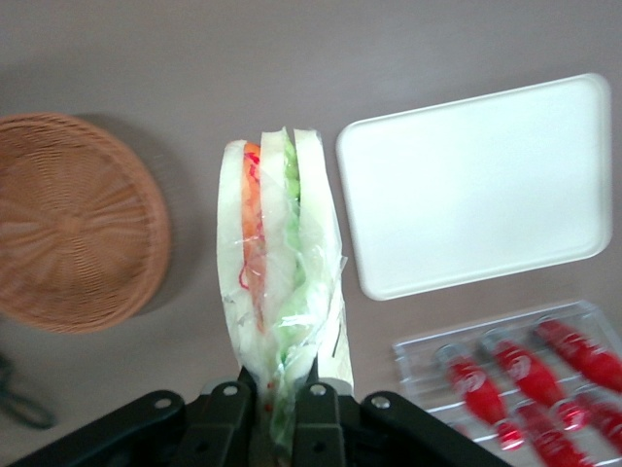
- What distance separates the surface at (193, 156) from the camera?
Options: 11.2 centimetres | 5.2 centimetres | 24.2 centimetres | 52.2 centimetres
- 52.2 centimetres
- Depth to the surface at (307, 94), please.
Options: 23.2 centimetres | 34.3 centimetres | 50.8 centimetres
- 50.8 centimetres
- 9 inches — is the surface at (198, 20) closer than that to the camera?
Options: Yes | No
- No
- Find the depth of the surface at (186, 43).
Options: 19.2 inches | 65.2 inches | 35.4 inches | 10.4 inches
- 19.2 inches
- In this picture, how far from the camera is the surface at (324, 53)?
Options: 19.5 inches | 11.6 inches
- 19.5 inches
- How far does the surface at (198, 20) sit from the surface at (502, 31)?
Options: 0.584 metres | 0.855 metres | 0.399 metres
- 0.399 metres
